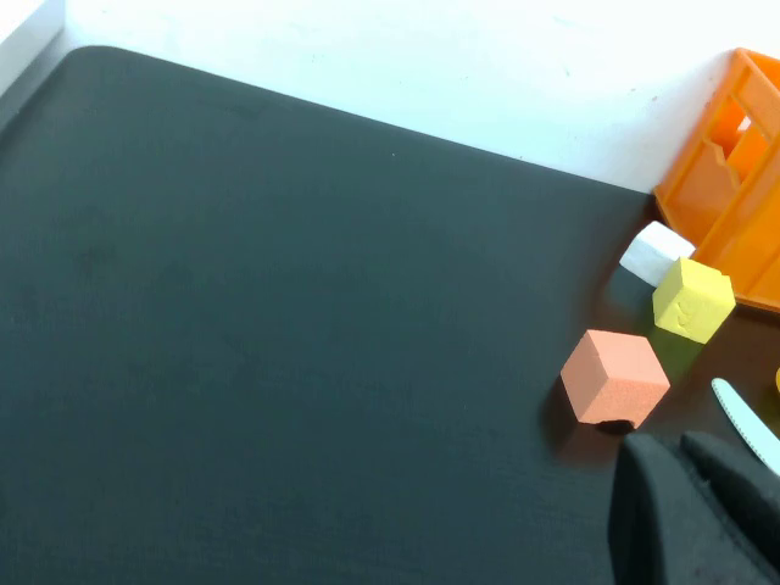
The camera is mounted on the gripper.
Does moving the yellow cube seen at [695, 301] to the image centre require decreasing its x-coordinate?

yes

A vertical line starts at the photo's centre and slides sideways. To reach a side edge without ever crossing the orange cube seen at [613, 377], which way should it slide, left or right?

left

